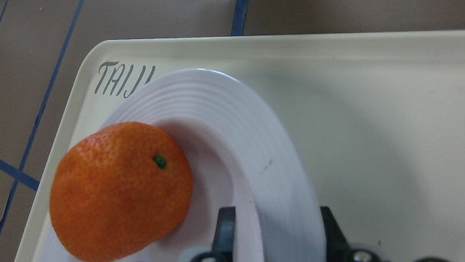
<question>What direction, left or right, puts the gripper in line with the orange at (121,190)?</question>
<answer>Left, that's it.</answer>
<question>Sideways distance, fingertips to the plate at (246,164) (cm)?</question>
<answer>1.2 centimeters to the left.</answer>
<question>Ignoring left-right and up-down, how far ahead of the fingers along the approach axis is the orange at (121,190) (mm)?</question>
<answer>I'd say 13 millimeters.</answer>
